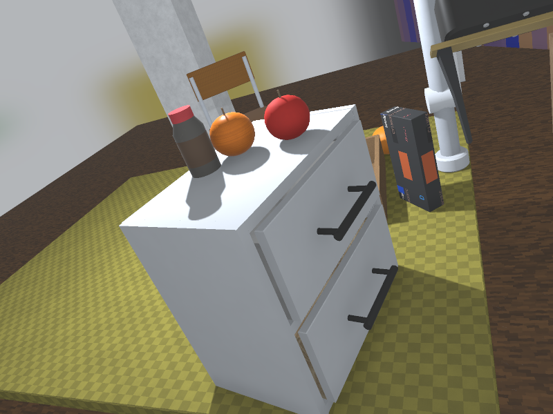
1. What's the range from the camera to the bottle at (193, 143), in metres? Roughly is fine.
0.54
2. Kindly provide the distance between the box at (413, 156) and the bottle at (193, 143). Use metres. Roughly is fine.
0.45
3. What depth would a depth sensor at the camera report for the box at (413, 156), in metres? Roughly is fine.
0.80
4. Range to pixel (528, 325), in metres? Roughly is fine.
1.30
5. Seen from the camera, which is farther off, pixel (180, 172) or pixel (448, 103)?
pixel (180, 172)
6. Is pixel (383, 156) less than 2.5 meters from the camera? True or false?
true
